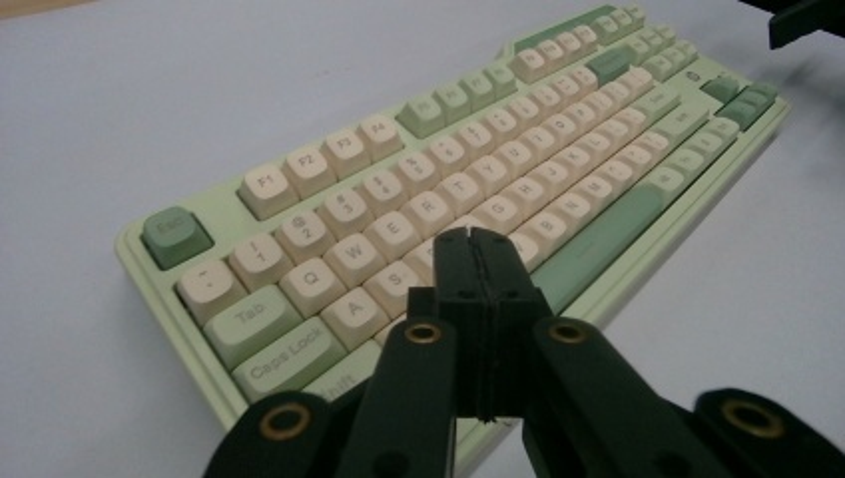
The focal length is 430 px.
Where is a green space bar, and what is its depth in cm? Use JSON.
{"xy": [566, 273], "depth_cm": 17.0}
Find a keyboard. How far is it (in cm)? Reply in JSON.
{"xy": [576, 150], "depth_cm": 21.5}
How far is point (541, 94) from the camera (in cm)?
23.5
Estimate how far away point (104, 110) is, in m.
0.249
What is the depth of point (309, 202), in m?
0.179
